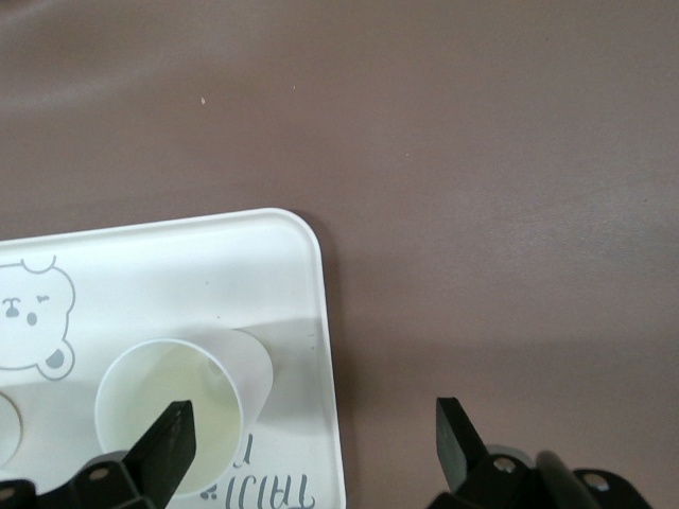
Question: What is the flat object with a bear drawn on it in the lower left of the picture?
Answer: A white tray

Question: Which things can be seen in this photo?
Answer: A white cup on a white tray with a bear drawing, part of a round white object at the left edge, a brown surface and black gripper fingers.

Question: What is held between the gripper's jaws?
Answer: Nothing

Question: how far the spot at [296, 185] from the cup near [214, 405]
Answer: 16.0cm

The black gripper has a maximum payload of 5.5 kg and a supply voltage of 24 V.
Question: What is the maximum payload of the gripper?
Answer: The gripper's maximum payload is 5.5 kg.

Question: Tell me the distance from the viewpoint to the spot at [232, 206].
Answer: 28.1cm

